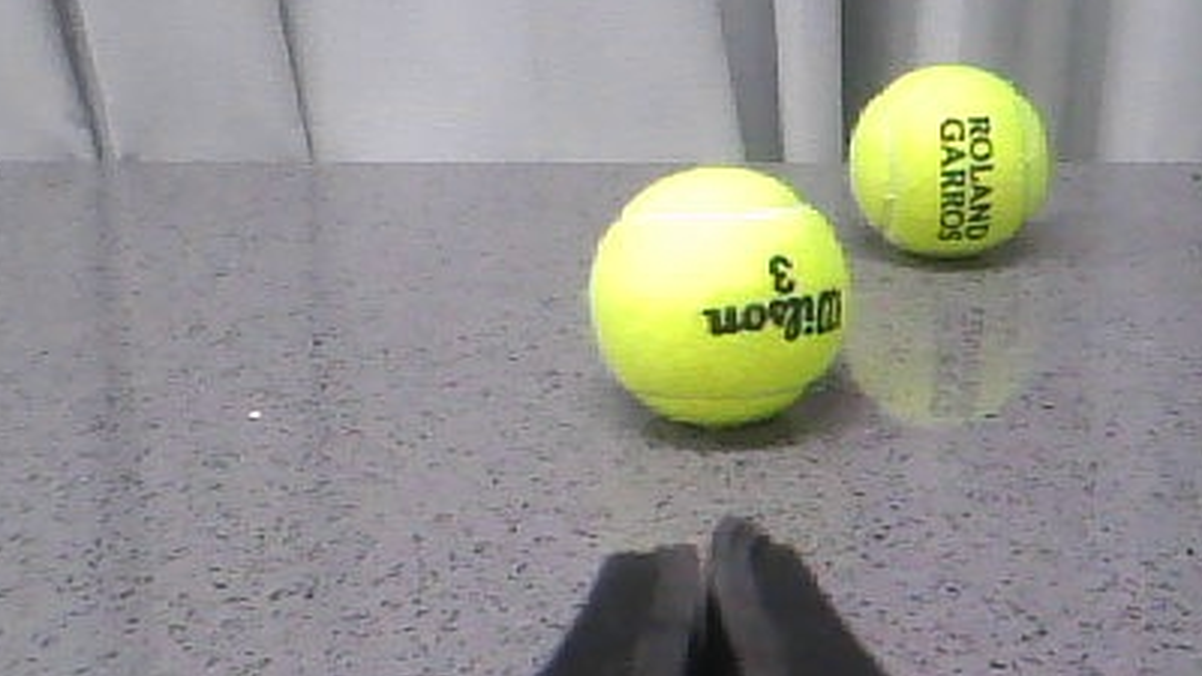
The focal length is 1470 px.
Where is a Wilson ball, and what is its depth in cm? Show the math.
Location: (719, 298)
Edges: (721, 166), (721, 428)
Size in pixels = 428 − 166 = 262 px
True size ≈ 6.8 cm
Depth = focal length × true size / size in pixels = 1470 × 6.8 / 262 = 38.2 cm
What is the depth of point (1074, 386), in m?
0.417
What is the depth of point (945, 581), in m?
0.320
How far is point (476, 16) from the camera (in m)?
0.649
